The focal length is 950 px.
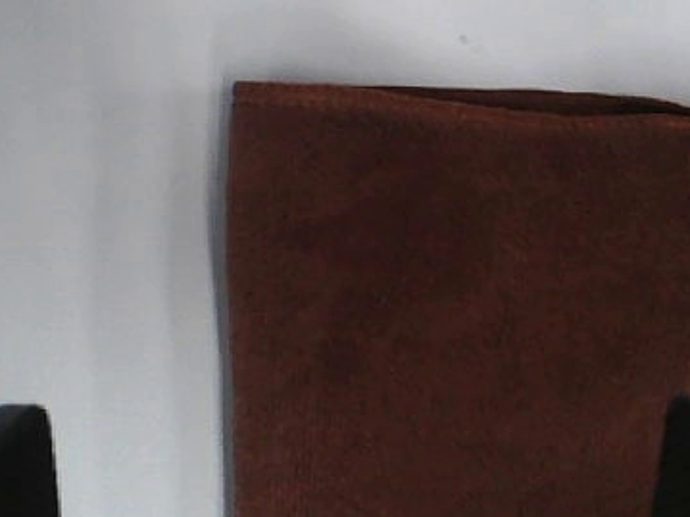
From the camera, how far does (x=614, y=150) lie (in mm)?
261

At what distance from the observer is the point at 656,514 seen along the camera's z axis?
0.407 ft

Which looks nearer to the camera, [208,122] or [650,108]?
[208,122]

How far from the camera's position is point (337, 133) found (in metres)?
0.232

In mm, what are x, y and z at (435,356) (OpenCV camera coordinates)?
(23, 25, 245)

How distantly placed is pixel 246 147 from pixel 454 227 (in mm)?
58

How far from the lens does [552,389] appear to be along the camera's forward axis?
0.259m

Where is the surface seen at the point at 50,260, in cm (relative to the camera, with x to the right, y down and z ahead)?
(-6.6, 0.0, 21.5)

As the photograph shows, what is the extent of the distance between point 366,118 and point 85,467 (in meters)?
0.106

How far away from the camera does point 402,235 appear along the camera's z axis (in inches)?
9.41

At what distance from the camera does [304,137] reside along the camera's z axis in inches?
9.04

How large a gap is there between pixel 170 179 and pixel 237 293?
3.1 cm

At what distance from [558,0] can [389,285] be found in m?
0.096

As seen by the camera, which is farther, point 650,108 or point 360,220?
point 650,108

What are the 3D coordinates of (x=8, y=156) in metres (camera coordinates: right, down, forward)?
(-0.074, -0.023, 0.210)

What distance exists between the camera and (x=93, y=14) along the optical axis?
0.706ft

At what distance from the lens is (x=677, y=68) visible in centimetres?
28.2

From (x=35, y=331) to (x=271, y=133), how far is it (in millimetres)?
70

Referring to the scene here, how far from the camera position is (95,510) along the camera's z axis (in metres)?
0.223

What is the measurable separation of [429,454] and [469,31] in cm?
11.2
